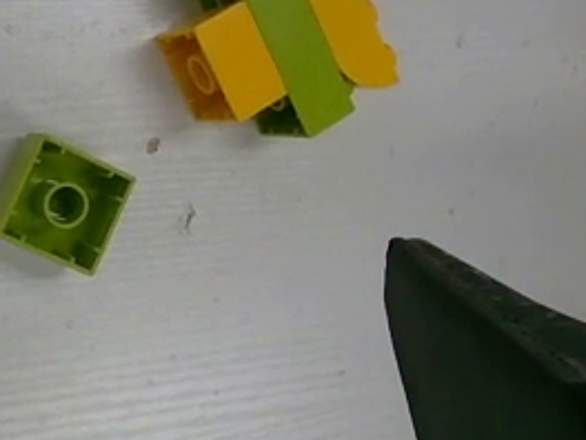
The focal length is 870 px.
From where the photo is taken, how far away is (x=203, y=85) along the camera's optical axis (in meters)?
0.269

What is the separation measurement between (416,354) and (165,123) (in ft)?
0.520

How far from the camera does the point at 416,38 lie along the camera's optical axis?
32.5cm

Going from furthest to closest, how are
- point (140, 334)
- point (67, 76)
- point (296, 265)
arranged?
point (296, 265), point (140, 334), point (67, 76)

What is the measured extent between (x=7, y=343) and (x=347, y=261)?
0.124 meters

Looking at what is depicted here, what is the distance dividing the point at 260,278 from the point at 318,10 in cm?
9.3

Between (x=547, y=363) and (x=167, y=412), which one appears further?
(x=167, y=412)

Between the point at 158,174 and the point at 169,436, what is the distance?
8.7cm

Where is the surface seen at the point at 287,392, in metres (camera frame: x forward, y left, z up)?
(0.312, 0.003, -0.060)

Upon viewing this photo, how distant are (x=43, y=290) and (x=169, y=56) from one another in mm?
84

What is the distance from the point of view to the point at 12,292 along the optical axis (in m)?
0.258

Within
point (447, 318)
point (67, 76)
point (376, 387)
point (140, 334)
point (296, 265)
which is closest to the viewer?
point (447, 318)

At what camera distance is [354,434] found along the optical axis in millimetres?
329

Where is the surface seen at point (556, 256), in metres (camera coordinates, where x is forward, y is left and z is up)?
(0.371, -0.104, -0.014)

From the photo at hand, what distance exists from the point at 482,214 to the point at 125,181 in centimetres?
15.7

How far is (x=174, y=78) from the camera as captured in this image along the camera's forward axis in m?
0.277

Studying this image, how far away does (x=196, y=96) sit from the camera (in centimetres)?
27.7

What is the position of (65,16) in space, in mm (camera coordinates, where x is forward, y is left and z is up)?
(257, 70, 62)

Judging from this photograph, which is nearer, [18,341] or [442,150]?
[18,341]

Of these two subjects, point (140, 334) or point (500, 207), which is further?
point (500, 207)

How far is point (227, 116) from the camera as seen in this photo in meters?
0.262

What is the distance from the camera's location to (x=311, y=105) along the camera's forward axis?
26.9cm

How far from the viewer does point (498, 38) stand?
345 millimetres
